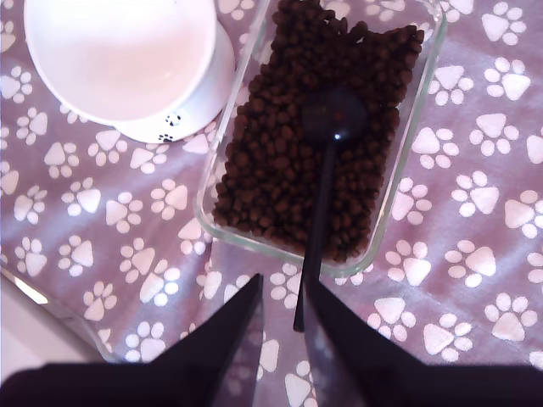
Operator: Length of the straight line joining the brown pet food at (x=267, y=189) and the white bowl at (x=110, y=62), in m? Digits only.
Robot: 0.157
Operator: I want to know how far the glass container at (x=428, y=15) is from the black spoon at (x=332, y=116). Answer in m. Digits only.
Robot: 0.136
